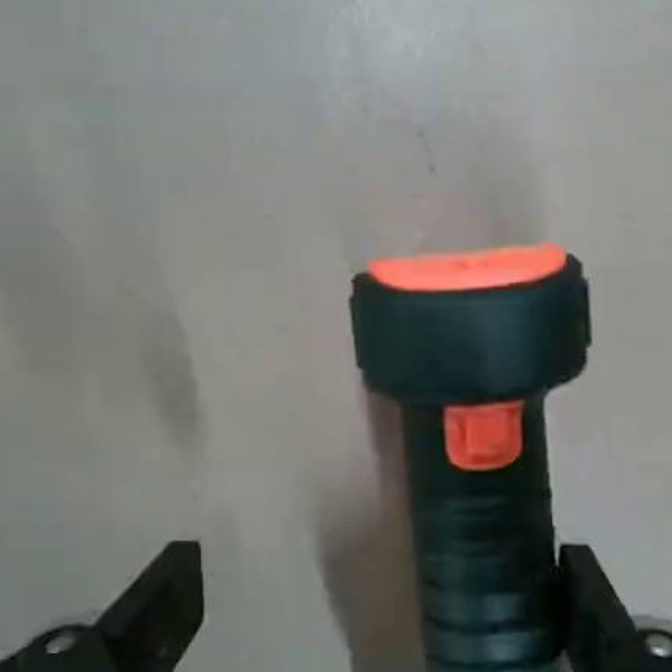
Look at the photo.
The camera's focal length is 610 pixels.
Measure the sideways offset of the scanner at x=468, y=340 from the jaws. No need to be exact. Probably 2 centimetres to the right.
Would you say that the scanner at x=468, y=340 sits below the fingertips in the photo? No.
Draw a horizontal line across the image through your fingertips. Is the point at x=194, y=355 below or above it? In the image, the point at x=194, y=355 is above the fingertips.
